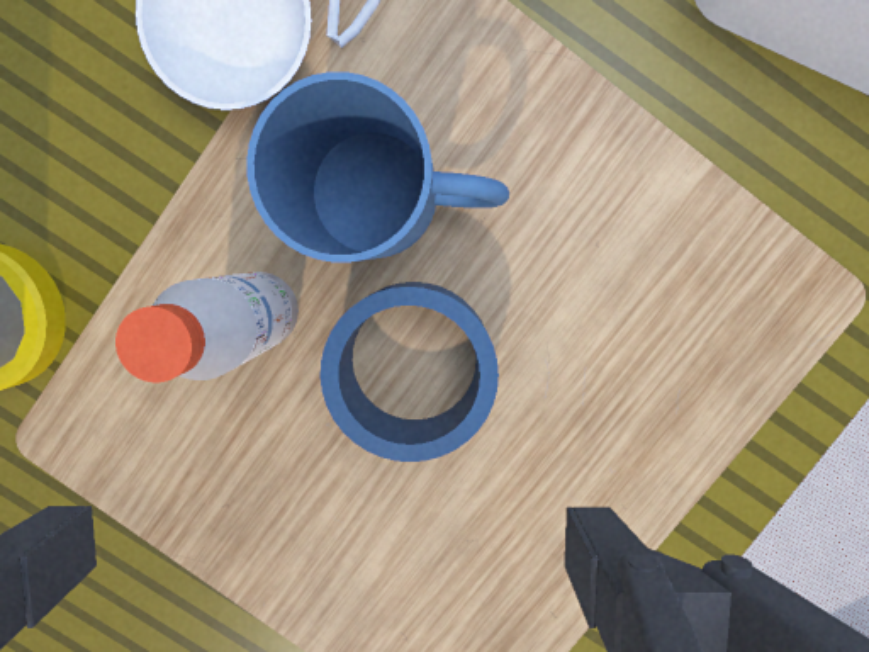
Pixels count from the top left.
How big is the sideways gap from the hand to the bowl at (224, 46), and which way? Reply in plain English.

It comes to 9.8 centimetres to the left.

In order to align with the bottle, should the arm translate left or right? Reply in plain English.

Left.

What is the vertical displacement of the bowl from the gripper axis in the gripper's frame? Reply in plain English.

Nudge it 17.0 centimetres up.

Quick check: fingertips to the mug, along the approach axis, how far? Reply in plain English.

24.2 centimetres or so.

Tell me whether the hand should shift up or down, as the wrist camera sees it, to point at the mug. Reply in plain English.

Up from the camera's view.

Give the lateral move that would center the gripper on the point at (406, 513). Reply in plain English.

0.4 centimetres to the right, roughly.

Quick one: depth of the bowl? Reply in plain English.

Maybe 34.1 centimetres.

In your own frame, how far and which ways do you need to move to touch the point at (632, 236)? Reply in plain English.

14.0 centimetres to the right, 6.3 centimetres up and 24.1 centimetres forward in the hand's frame.

